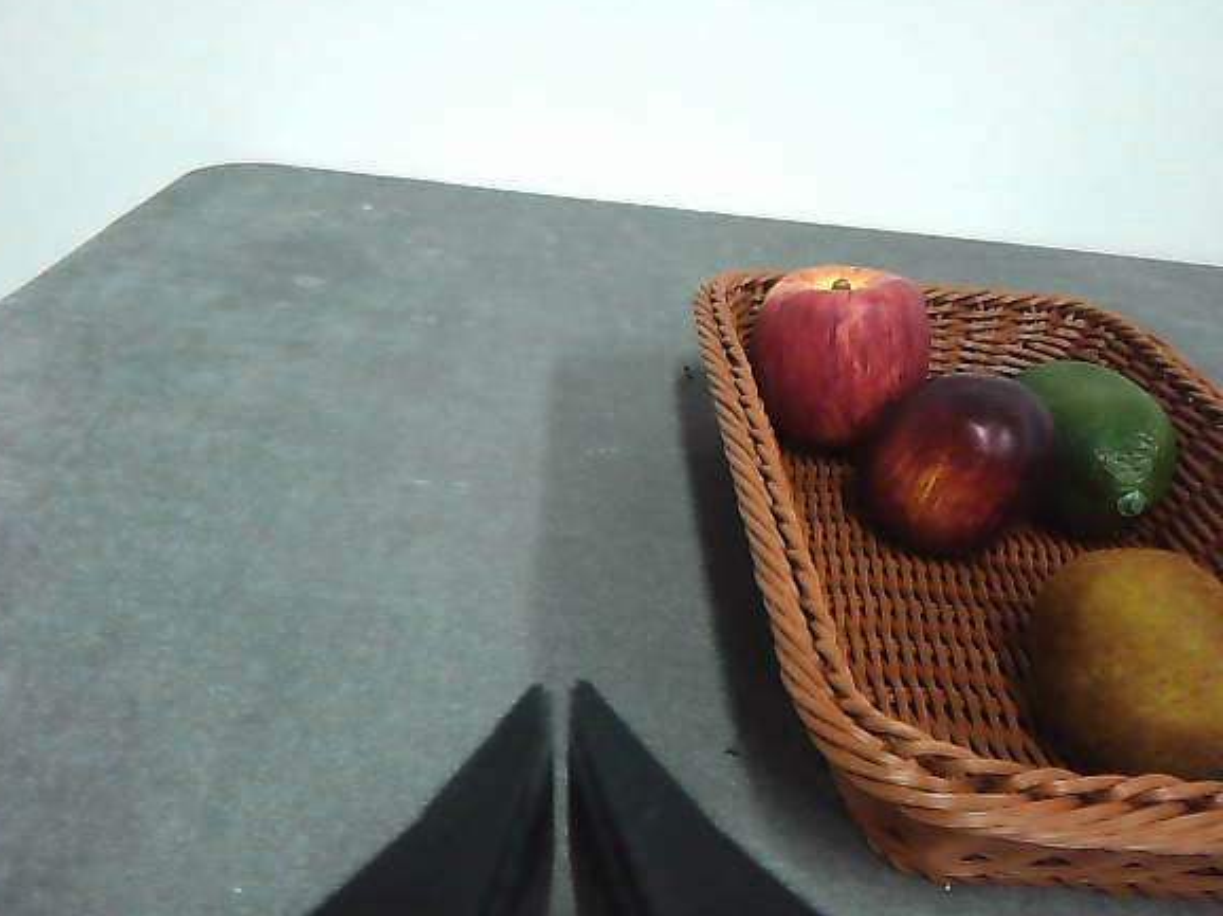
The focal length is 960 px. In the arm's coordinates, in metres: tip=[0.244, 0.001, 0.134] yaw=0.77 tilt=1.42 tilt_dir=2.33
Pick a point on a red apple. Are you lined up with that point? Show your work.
Red apple: at (843, 347)
Spot straight below the gripper: below the picture
Offset right in the picture ≈ 0.107 m
Offset up in the picture ≈ 0.247 m
Picture right, in the arm's axes = (cos(yaw), sin(yaw)) = (cos(0.77), sin(0.77)) = (0.718, 0.696)
Picture up, in the arm's axes = (-sin(yaw), cos(yaw)) = (-0.696, 0.718)
Move = offset right × picture right + offset up × picture up = 0.107 × (0.718, 0.696) + 0.247 × (-0.696, 0.718) = (-0.095, 0.252) m
New position = tip + move = (0.244, 0.001) + (-0.095, 0.252) = (0.149, 0.253) m
Distance to move = √((-0.095)² + 0.252²) = 0.269 m
Lined up (within 0.02 m)? 0.269 ≥ 0.02, so no
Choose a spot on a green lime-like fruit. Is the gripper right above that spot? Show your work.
Green lime-like fruit: at (1099, 436)
Spot straight below the gripper: below the picture
Offset right in the picture ≈ 0.191 m
Offset up in the picture ≈ 0.210 m
Picture right, in the arm's axes = (cos(yaw), sin(yaw)) = (cos(0.77), sin(0.77)) = (0.718, 0.696)
Picture up, in the arm's axes = (-sin(yaw), cos(yaw)) = (-0.696, 0.718)
Move = offset right × picture right + offset up × picture up = 0.191 × (0.718, 0.696) + 0.210 × (-0.696, 0.718) = (-0.009, 0.284) m
New position = tip + move = (0.244, 0.001) + (-0.009, 0.284) = (0.235, 0.285) m
Distance to move = √((-0.009)² + 0.284²) = 0.284 m
Lined up (within 0.02 m)? 0.284 ≥ 0.02, so no
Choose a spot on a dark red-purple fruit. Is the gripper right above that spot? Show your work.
Dark red-purple fruit: at (959, 462)
Spot straight below the gripper: below the picture
Offset right in the picture ≈ 0.134 m
Offset up in the picture ≈ 0.187 m
Picture right, in the arm's axes = (cos(yaw), sin(yaw)) = (cos(0.77), sin(0.77)) = (0.718, 0.696)
Picture up, in the arm's axes = (-sin(yaw), cos(yaw)) = (-0.696, 0.718)
Move = offset right × picture right + offset up × picture up = 0.134 × (0.718, 0.696) + 0.187 × (-0.696, 0.718) = (-0.034, 0.228) m
New position = tip + move = (0.244, 0.001) + (-0.034, 0.228) = (0.210, 0.229) m
Distance to move = √((-0.034)² + 0.228²) = 0.231 m
Lined up (within 0.02 m)? 0.231 ≥ 0.02, so no
